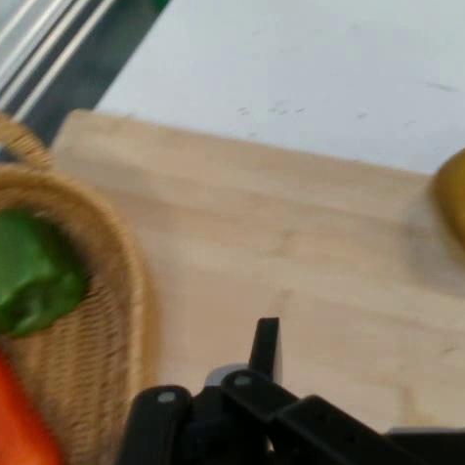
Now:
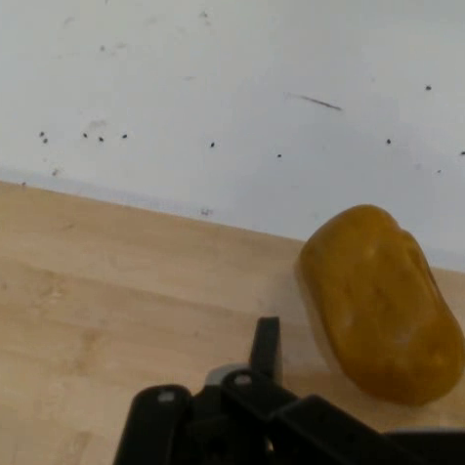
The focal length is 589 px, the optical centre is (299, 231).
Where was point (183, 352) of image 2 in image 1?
[349, 244]
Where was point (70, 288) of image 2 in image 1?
[273, 204]
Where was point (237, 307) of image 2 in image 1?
[385, 217]
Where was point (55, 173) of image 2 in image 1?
[253, 134]
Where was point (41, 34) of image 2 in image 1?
[237, 42]
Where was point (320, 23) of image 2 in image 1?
[438, 31]
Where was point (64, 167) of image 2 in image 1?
[259, 130]
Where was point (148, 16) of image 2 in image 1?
[312, 28]
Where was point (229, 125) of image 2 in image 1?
[372, 102]
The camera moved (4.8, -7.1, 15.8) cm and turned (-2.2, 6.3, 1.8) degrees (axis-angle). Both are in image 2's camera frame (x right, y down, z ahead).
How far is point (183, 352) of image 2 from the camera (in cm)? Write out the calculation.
In image 1: (349, 244)
Lens distortion: small
Corrected for the turn = (349, 244) rotated by (2.2, -6.3, -1.8) degrees = (284, 221)
Disparity in y = 221 − 352 = -131 px
Pixels from centre = 221 − 231 = -10 px
Depth = (focal length × move down − pixels from centre × move ahead) / disparity = (589 × (-7.1) − (-10) × 15.8) / (-131) = (-4181.9 − (-158)) / (-131) = -4023.9 / (-131) = 30.7 cm
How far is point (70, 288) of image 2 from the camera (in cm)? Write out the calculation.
In image 1: (273, 204)
Lens distortion: small
Corrected for the turn = (273, 204) rotated by (2.2, -6.3, -1.8) degrees = (206, 183)
Disparity in x = 206 − 70 = 136 px
Pixels from centre = 206 − 299 = -93 px
Depth = (focal length × move right − pixels from centre × move ahead) / disparity = (589 × 4.8 − (-93) × 15.8) / 136 = (2827.2 − (-1469.4)) / 136 = 4296.6 / 136 = 31.6 cm
